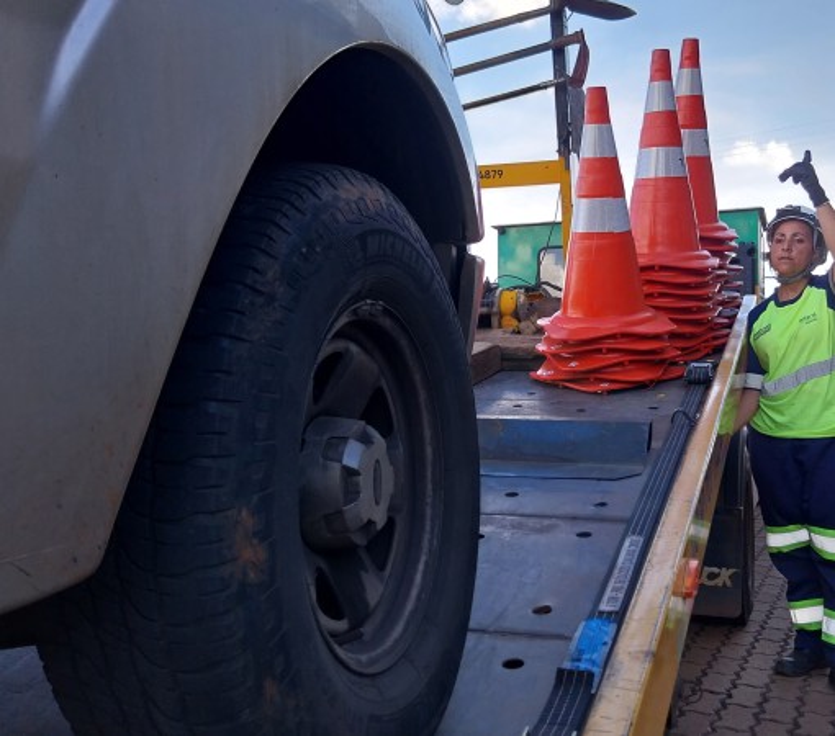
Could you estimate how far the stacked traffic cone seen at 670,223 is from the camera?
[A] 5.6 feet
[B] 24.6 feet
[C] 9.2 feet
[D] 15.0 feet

[D] 15.0 feet

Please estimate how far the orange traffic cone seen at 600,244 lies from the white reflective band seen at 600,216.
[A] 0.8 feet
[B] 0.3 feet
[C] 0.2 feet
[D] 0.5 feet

[B] 0.3 feet

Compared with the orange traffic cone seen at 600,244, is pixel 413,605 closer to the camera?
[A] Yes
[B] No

[A] Yes

